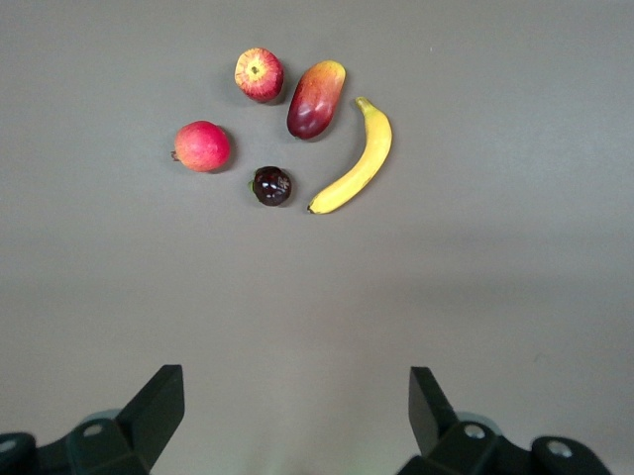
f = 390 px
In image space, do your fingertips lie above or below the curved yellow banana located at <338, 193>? below
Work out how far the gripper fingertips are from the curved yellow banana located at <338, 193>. 442 mm
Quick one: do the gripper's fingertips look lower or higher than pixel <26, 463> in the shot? higher
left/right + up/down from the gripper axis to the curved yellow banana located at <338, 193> right: 37 mm; up: 98 mm
